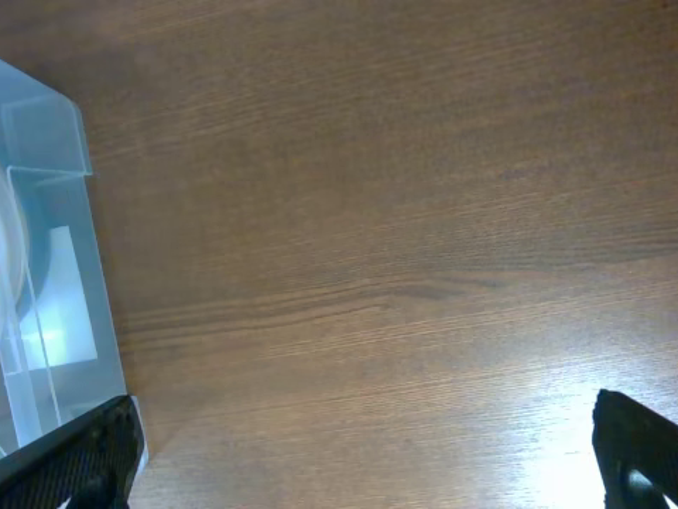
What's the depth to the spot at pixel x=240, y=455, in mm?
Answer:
approx. 417 millimeters
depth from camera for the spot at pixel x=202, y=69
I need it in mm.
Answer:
approx. 404 millimeters
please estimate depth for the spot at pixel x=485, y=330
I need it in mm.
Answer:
approx. 384 millimeters
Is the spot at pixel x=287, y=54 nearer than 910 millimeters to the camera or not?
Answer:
yes
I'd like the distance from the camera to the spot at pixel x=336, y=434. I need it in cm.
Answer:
approx. 40.4 centimeters
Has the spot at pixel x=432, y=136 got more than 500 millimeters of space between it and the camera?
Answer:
no
